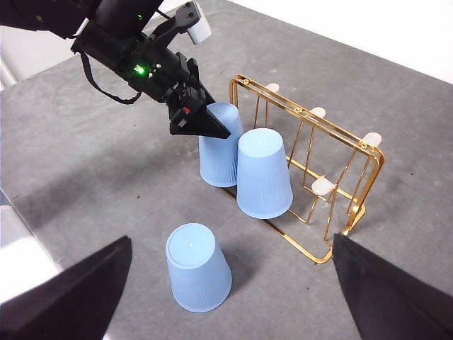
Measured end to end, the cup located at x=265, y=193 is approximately 12.5 centimeters.
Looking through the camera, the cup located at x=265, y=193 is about 41.8 centimeters away.
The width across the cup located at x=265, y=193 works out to 6.6 centimeters.
